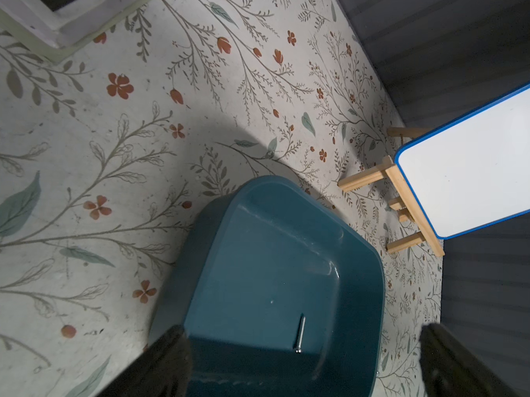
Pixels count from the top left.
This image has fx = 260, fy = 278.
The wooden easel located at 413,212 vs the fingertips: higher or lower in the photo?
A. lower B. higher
B
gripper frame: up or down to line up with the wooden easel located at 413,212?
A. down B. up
A
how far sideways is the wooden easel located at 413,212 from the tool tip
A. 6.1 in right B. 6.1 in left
A
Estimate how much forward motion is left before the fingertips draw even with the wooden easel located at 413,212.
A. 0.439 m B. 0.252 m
B
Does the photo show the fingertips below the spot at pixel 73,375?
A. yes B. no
B
